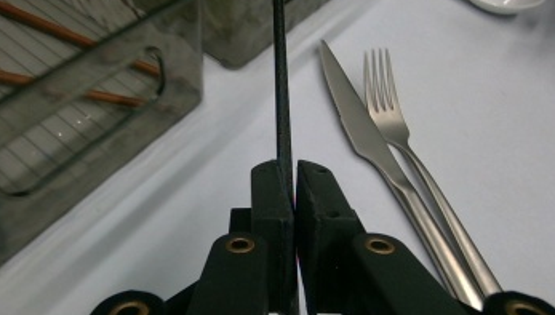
- Which is the closer of the two, the thin black chopstick near [282, 96] or the spot at pixel [279, 0]?
= thin black chopstick near [282, 96]
- Which is the closer of the two, the spot at pixel [475, 232] or the spot at pixel [328, 287]?
= spot at pixel [328, 287]
- Which is the closer of the two, the spot at pixel [8, 229] or the spot at pixel [256, 264]?
= spot at pixel [256, 264]
- Which is the closer of the two, the spot at pixel [503, 237] or the spot at pixel [219, 264]?
= spot at pixel [219, 264]
